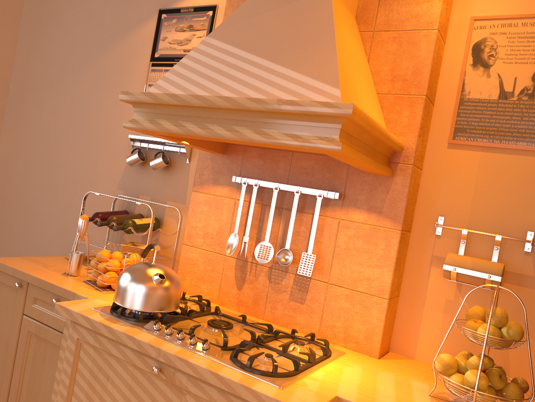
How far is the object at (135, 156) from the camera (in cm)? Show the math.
Opposite edges: (127, 162), (143, 152)
Physical size ≈ 10.4 cm
Size in pixels = √((143 − 127)² + (162 − 152)²) = 19 px
Focal length ≈ 460 px
Depth = focal length × physical size ÷ size in pixels = 460 × 10.4 ÷ 19 = 251.8 cm
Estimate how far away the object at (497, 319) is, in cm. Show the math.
Opposite edges: (485, 317), (508, 317)
Physical size ≈ 6.4 cm
Size in pixels = 508 − 485 = 23 px
Depth = focal length × physical size ÷ size in pixels = 460 × 6.4 ÷ 23 = 128.0 cm
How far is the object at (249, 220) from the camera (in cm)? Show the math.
Opposite edges: (258, 183), (245, 257)
Physical size ≈ 31.7 cm
Size in pixels = √((258 − 245)² + (257 − 183)²) = 75 px
Depth = focal length × physical size ÷ size in pixels = 460 × 31.7 ÷ 75 = 194.4 cm
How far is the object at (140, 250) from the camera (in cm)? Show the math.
Opposite edges: (120, 250), (159, 250)
Physical size ≈ 19.4 cm
Size in pixels = 159 − 120 = 39 px
Depth = focal length × physical size ÷ size in pixels = 460 × 19.4 ÷ 39 = 228.8 cm
